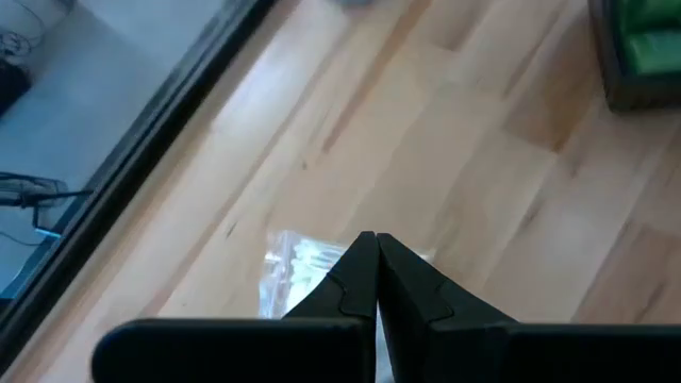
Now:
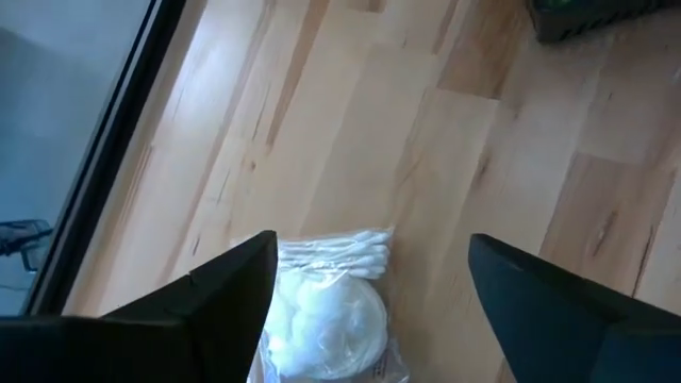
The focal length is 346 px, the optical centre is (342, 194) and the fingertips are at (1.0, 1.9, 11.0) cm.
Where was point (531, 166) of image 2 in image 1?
[581, 224]
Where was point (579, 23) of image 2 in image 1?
[651, 98]
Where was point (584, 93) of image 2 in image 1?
[645, 165]
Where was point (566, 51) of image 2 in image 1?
[634, 121]
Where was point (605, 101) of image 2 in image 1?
[668, 176]
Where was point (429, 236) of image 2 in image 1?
[467, 267]
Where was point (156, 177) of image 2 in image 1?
[208, 157]
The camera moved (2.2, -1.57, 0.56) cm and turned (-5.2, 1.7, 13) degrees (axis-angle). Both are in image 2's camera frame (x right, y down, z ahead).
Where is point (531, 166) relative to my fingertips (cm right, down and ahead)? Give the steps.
In image 1: (581, 224)
Lens distortion: small
Corrected for the turn = (581, 224) rotated by (5.2, -1.7, -13) degrees = (564, 140)
Shift in x = 564 - 531 = 33 px
Pixels from centre = 564 - 342 = 222 px
Depth = (focal length · move right - pixels from centre · move ahead) / shift = (346 · 2.2 - 222 · 0.56) / 33 = (761.2 - 124.32) / 33 = 636.88 / 33 = 19.3 cm
Right of the camera = (x - centre x) · depth / focal length = (531 - 342) · 19.3 / 346 = 10.5 cm
Down from the camera = (y - centre y) · depth / focal length = (166 - 194) · 19.3 / 346 = -1.6 cm
Offset = (right, down, depth) - fingertips = (10.5, -1.6, 19.3) - (1.0, 1.9, 11.0) = (9.5, -3.5, 8.3) cm
Between the fingers? no
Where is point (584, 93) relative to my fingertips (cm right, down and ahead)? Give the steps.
In image 1: (645, 165)
Lens distortion: small
Corrected for the turn = (645, 165) rotated by (5.2, -1.7, -13) degrees = (616, 68)
Shift in x = 616 - 584 = 32 px
Pixels from centre = 616 - 342 = 274 px
Depth = (focal length · move right - pixels from centre · move ahead) / shift = (346 · 2.2 - 274 · 0.56) / 32 = (761.2 - 153.44) / 32 = 607.76 / 32 = 19.0 cm
Right of the camera ≈ 13.5 cm
Down from the camera ≈ -5.7 cm
Offset = (right, down, depth) - fingertips = (13.5, -5.7, 19.0) - (1.0, 1.9, 11.0) = (12.5, -7.6, 8.0) cm
Between the fingers? no
